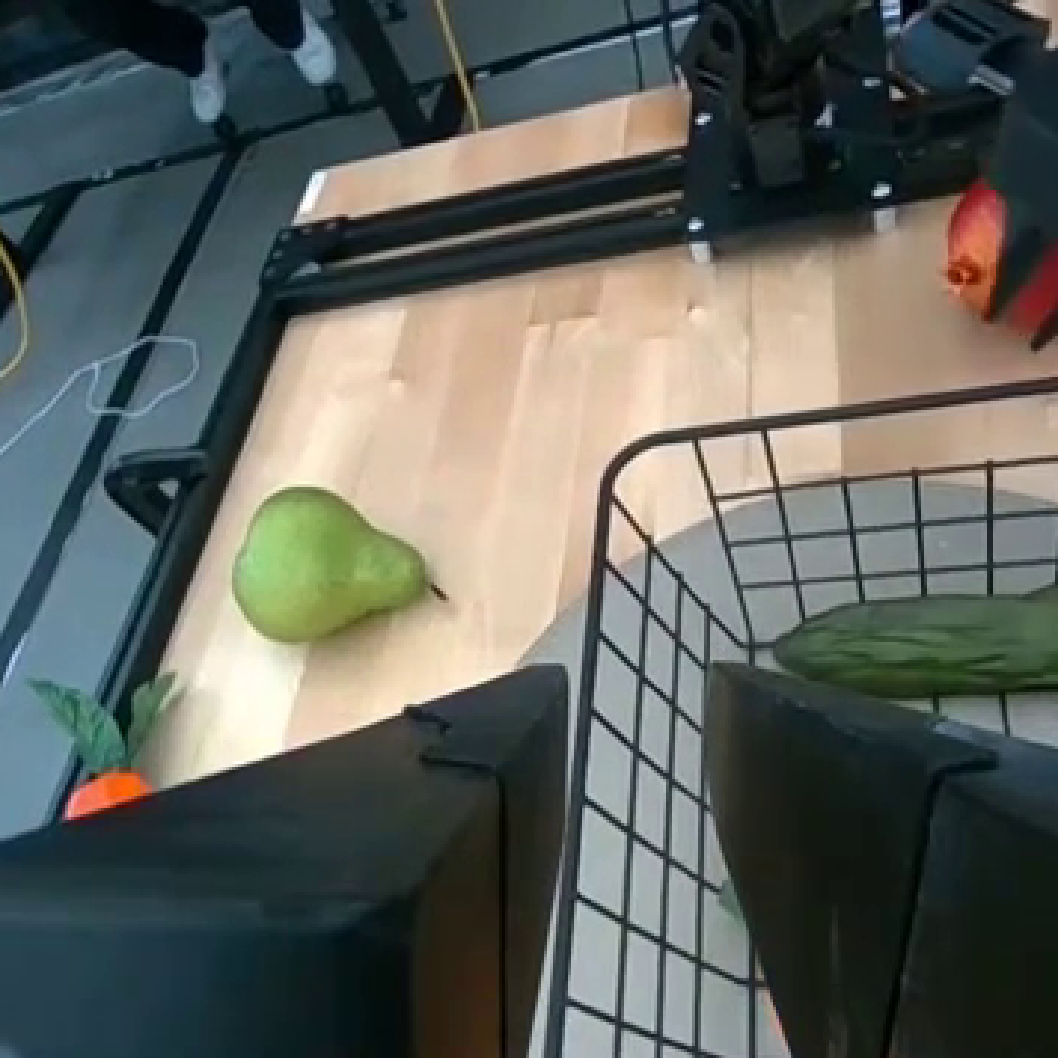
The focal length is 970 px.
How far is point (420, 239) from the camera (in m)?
0.73
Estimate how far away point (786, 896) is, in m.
0.09
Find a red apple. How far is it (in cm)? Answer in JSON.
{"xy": [988, 257], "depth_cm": 41.6}
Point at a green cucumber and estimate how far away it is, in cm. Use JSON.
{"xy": [946, 637], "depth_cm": 39.4}
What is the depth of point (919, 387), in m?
0.50
